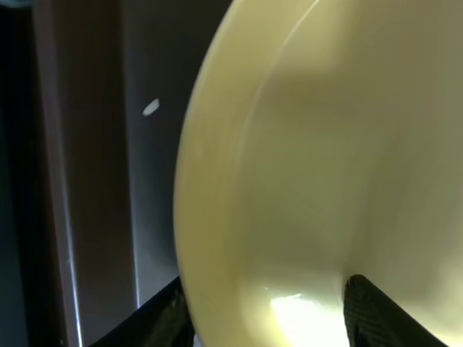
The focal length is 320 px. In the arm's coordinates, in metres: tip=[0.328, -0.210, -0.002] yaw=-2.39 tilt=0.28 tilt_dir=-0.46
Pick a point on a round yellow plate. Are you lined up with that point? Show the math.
Round yellow plate: pixel (380, 155)
Spot straight below the gripper: (264, 293)
Gap right in the image ≈ 0.030 m
Gap up in the image ≈ 0.041 m
Image right, in the arm's axes = (cos(yaw), sin(yaw)) = (cos(-2.39), sin(-2.39)) = (-0.731, -0.683)
Image up, in the arm's axes = (-sin(yaw), cos(yaw)) = (0.683, -0.731)
Move = gap right × image right + gap up × image up = 0.030 × (-0.731, -0.683) + 0.041 × (0.683, -0.731) = (0.006, -0.050) m
Goal = tip + move = (0.328, -0.210) + (0.006, -0.050) = (0.334, -0.260) m
Distance to move = √(0.006² + (-0.050)²) = 0.050 m
Lined up (within 0.02 m)? 0.050 ≥ 0.02, so no
